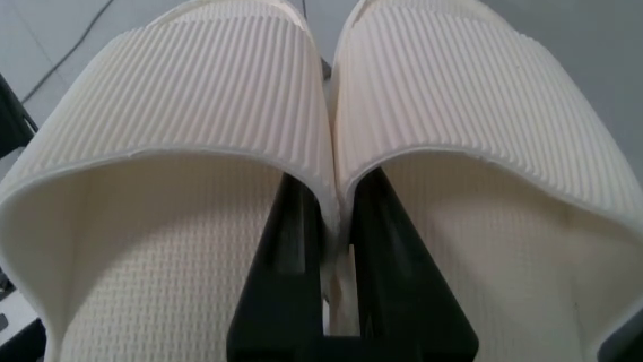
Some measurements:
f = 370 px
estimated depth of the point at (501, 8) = 38.3cm.
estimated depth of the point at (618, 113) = 31.8cm.
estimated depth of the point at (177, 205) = 12.6cm.
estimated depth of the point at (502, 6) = 38.0cm.
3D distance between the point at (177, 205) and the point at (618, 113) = 36.1cm.
